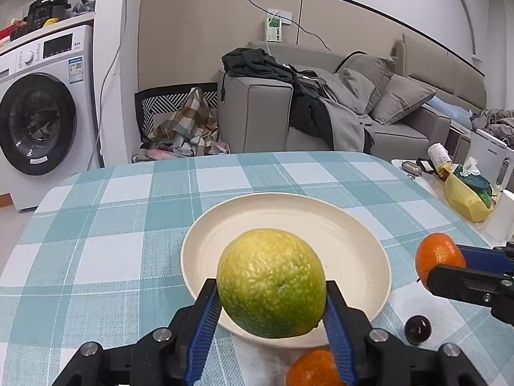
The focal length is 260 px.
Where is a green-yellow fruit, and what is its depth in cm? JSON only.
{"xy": [271, 278], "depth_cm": 9.2}
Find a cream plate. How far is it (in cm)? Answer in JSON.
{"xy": [354, 259], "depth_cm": 26.2}
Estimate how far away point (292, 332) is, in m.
0.095
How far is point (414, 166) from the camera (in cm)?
72.6
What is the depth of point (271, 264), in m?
0.094
